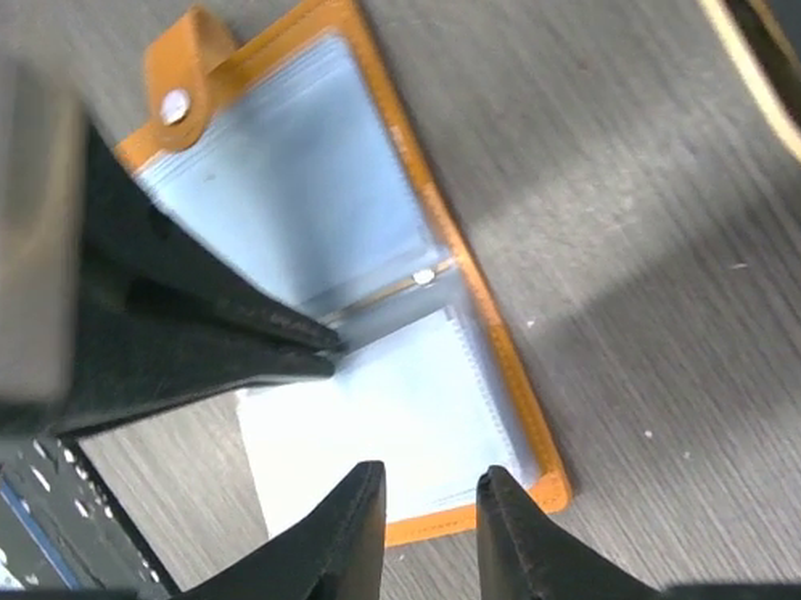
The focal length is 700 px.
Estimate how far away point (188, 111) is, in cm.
19.0
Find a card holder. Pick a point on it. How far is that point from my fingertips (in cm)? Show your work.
Where the fingertips would meet: at (426, 479), depth: about 14.9 cm
Card holder: at (285, 172), depth: about 20.2 cm
Forward = object depth - fingertip depth = 20.2 - 14.9 = 5.3 cm
Right of the fingertips: about -4.2 cm
Down from the fingertips: about -8.3 cm
Straight-line distance = sqrt(forward^2 + right^2 + down^2) = sqrt(5.3^2 + (-4.2)^2 + (-8.3)^2) = 10.7 cm
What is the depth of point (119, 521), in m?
0.317
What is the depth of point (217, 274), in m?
0.164
